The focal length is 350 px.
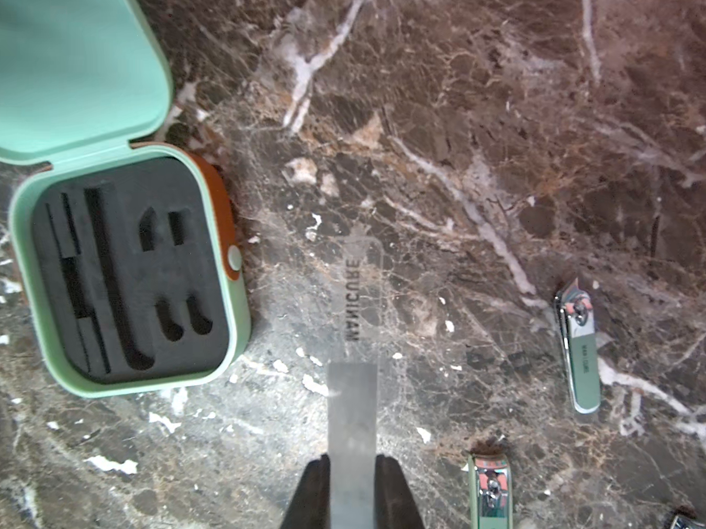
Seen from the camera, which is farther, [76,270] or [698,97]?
[76,270]

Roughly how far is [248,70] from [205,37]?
0.025m

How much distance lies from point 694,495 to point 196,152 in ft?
0.933

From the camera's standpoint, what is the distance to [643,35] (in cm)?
15.0

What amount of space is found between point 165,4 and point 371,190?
0.128 m

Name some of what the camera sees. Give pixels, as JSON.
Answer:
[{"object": "clear nail file", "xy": [352, 401]}]

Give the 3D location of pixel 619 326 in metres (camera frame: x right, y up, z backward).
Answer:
(0.122, -0.027, -0.162)

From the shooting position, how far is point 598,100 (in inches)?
6.07

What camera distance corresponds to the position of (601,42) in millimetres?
152

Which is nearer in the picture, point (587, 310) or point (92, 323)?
point (587, 310)

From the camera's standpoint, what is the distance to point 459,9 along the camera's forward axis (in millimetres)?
156

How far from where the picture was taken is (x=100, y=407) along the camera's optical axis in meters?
0.195

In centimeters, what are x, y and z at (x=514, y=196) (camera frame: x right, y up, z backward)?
(7.3, 2.8, -16.2)

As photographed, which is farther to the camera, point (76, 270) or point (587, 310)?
point (76, 270)

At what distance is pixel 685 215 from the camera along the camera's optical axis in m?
0.155

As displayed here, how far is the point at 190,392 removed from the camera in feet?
0.617

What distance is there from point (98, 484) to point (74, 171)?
0.549ft

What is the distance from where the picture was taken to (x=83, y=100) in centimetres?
15.7
